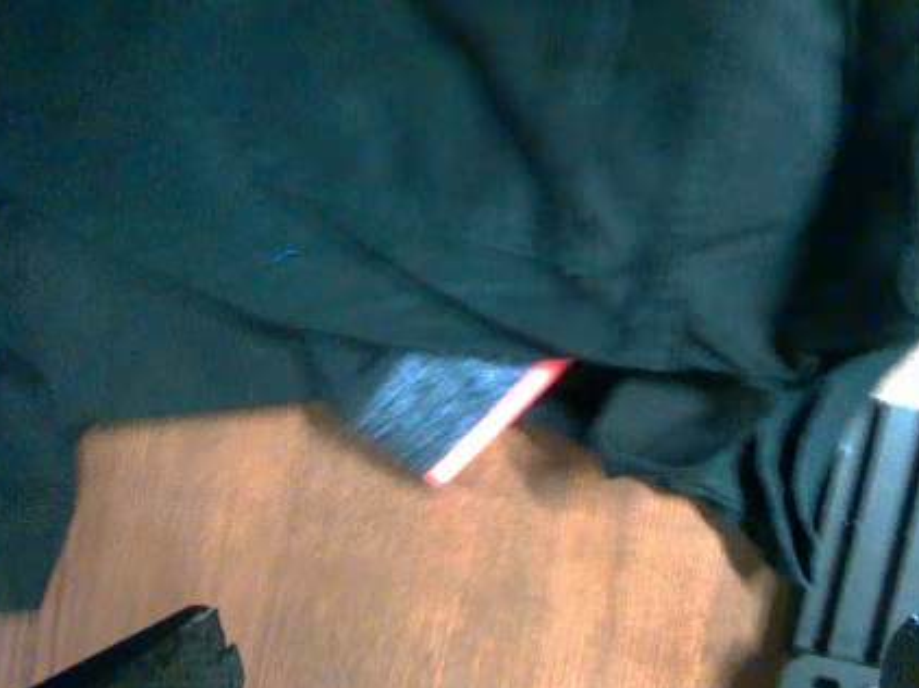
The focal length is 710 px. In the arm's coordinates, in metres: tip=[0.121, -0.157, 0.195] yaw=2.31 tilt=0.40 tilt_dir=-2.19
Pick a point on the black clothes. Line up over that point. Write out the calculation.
Black clothes: pixel (414, 197)
Spot straight below the gripper: (602, 469)
Offset right in the picture ≈ -0.070 m
Offset up in the picture ≈ 0.099 m
Picture right, in the arm's axes = (cos(yaw), sin(yaw)) = (cos(2.31), sin(2.31)) = (-0.674, 0.739)
Picture up, in the arm's axes = (-sin(yaw), cos(yaw)) = (-0.739, -0.674)
Move = offset right * picture right + offset up * picture up = -0.070 * (-0.674, 0.739) + 0.099 * (-0.739, -0.674) = (-0.026, -0.118) m
Goal = tip + move = (0.121, -0.157) + (-0.026, -0.118) = (0.095, -0.275) m
Distance to move = sqrt((-0.026)^2 + (-0.118)^2) = 0.121 m
Lined up to begin with (within 0.02 m)? 0.121 >= 0.02, so no
